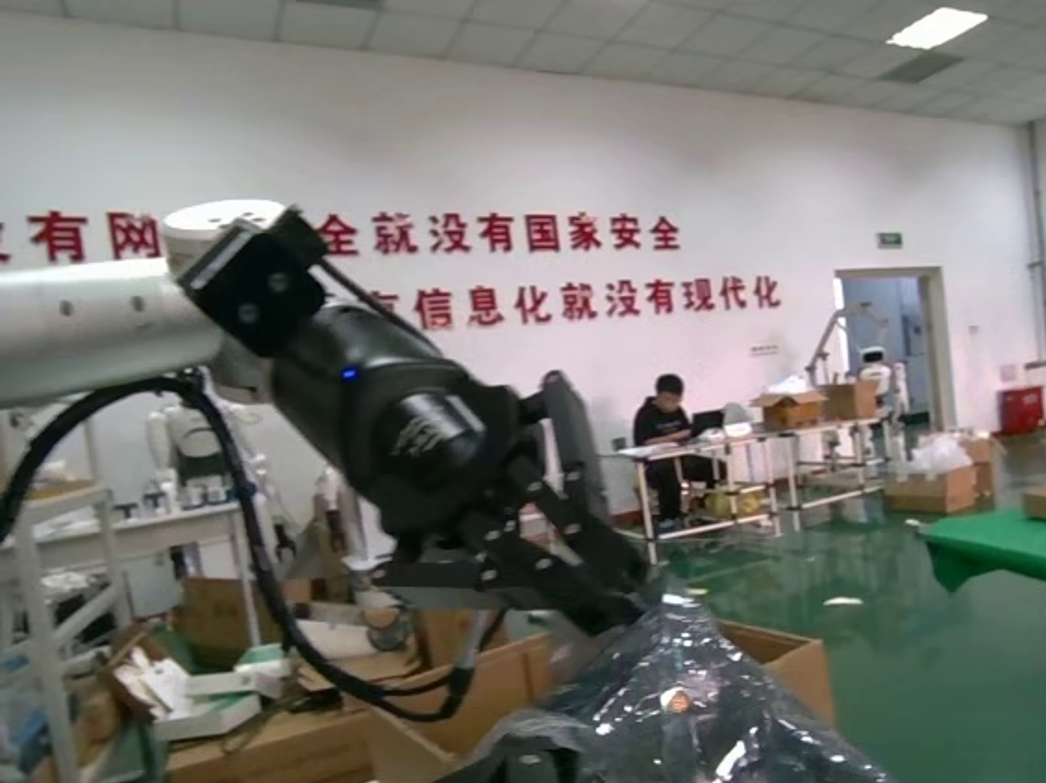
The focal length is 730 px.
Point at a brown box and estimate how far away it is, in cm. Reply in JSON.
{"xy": [848, 398], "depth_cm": 485.4}
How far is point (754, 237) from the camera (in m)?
6.004
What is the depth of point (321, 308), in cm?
33.4
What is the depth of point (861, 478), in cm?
544.5
